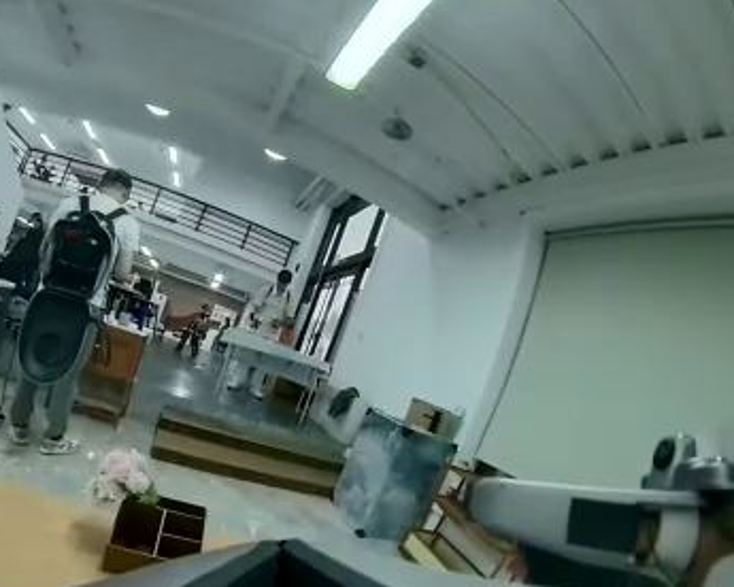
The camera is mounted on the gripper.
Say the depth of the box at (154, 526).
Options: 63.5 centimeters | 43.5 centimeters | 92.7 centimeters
43.5 centimeters
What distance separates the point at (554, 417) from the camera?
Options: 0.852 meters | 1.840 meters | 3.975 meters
1.840 meters
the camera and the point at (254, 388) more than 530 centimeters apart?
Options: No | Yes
No
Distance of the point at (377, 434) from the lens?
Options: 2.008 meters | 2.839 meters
2.008 meters
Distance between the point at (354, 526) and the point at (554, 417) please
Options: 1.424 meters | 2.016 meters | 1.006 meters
1.424 meters
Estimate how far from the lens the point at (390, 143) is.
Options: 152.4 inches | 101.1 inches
101.1 inches
